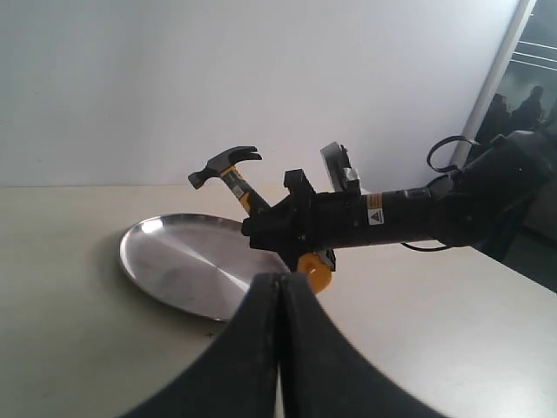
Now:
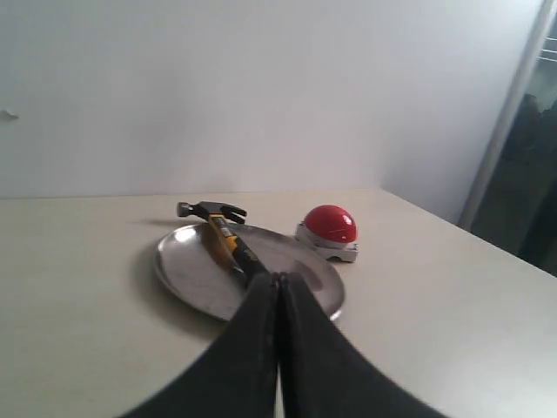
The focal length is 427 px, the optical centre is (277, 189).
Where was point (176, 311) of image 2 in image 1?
[141, 304]
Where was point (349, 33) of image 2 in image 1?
[326, 26]
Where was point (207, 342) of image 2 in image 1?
[172, 336]
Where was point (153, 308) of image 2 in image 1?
[117, 301]
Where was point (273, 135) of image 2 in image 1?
[248, 126]
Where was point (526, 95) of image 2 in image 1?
[497, 95]
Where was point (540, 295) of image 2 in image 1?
[504, 291]
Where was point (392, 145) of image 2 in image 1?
[366, 141]
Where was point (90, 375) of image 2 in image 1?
[46, 371]
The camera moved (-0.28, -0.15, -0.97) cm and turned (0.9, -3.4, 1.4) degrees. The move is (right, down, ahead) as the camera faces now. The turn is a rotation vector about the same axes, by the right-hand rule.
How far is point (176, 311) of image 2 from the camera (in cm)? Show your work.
Match in image 1: (141, 304)
Lens distortion: small
Without the rotation = (141, 304) rotated by (-0.9, 3.4, -1.4) degrees = (171, 312)
Parallax in x = 171 - 176 = -5 px, too small to triangulate
Depth ≈ 46.8 cm
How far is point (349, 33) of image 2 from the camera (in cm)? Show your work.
Match in image 1: (326, 26)
Lens distortion: small
Without the rotation = (326, 26) rotated by (-0.9, 3.4, -1.4) degrees = (348, 31)
Parallax in y = 31 - 33 = -2 px, too small to triangulate
Depth ≈ 82.8 cm
